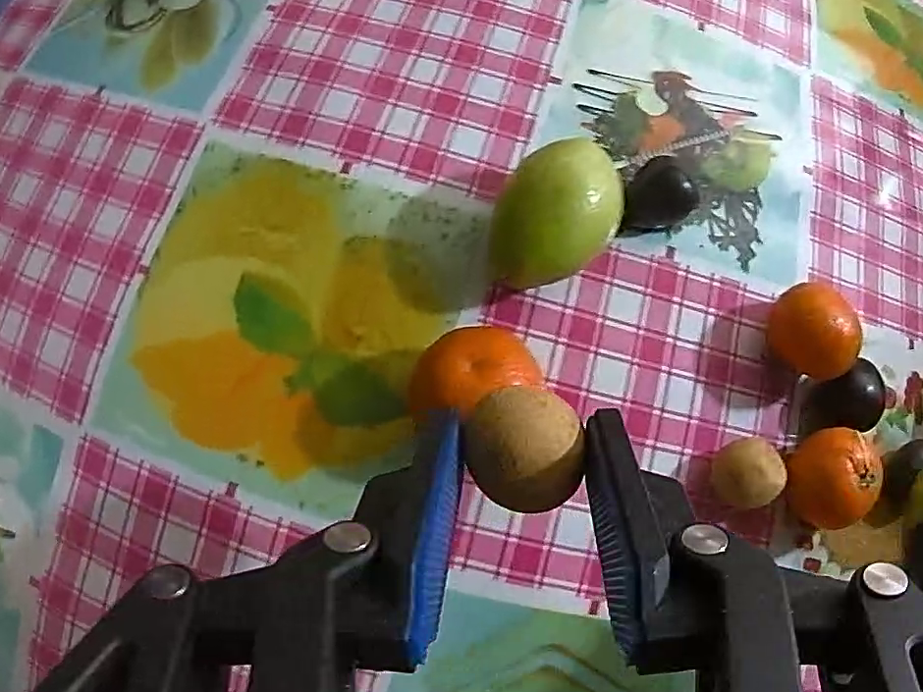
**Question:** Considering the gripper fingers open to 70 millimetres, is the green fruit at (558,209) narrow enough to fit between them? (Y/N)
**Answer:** Y

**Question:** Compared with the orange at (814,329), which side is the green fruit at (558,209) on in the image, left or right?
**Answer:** Left

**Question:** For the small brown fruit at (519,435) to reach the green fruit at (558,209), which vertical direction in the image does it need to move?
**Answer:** Up

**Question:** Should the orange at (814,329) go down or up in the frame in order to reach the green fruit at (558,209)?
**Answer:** Up

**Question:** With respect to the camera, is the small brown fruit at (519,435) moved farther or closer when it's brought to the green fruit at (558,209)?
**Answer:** Farther

